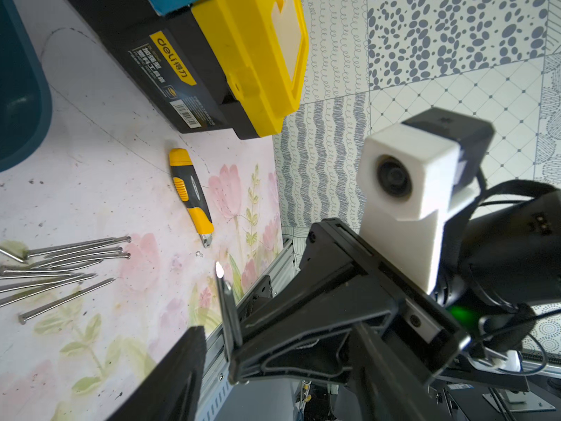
how much sideways and how much vertical for the gripper to target the toolbox seen at [237, 65]
Answer in a sentence.
Answer:
You point straight at the toolbox seen at [237, 65] after moving 3.7cm left and 9.7cm up.
How much further along its pointing direction must the tool tip go to reach the level of the toolbox seen at [237, 65]? Answer in a sentence.
Answer:
The toolbox seen at [237, 65] lies ahead of the gripper tips, along the gripper axis, by 19.0cm.
